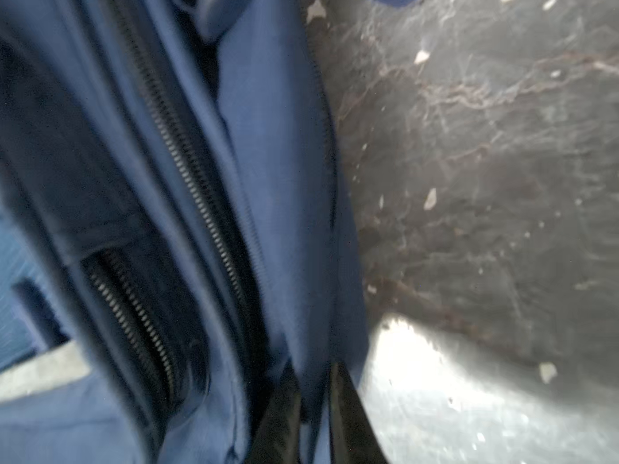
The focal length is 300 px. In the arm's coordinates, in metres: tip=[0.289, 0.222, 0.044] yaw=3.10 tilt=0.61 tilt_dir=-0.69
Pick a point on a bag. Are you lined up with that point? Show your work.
Bag: at (146, 23)
Spot straight below the gripper: (356, 322)
Gap right in the picture ≈ -0.034 m
Gap up in the picture ≈ 0.095 m
Picture right, in the arm's axes = (cos(yaw), sin(yaw)) = (cos(3.10), sin(3.10)) = (-0.999, 0.042)
Picture up, in the arm's axes = (-sin(yaw), cos(yaw)) = (-0.042, -0.999)
Move = gap right × picture right + gap up × picture up = -0.034 × (-0.999, 0.042) + 0.095 × (-0.042, -0.999) = (0.030, -0.096) m
Goal = tip + move = (0.289, 0.222) + (0.030, -0.096) = (0.319, 0.126) m
Distance to move = √(0.030² + (-0.096)²) = 0.101 m
Lined up (within 0.02 m)? 0.101 ≥ 0.02, so no
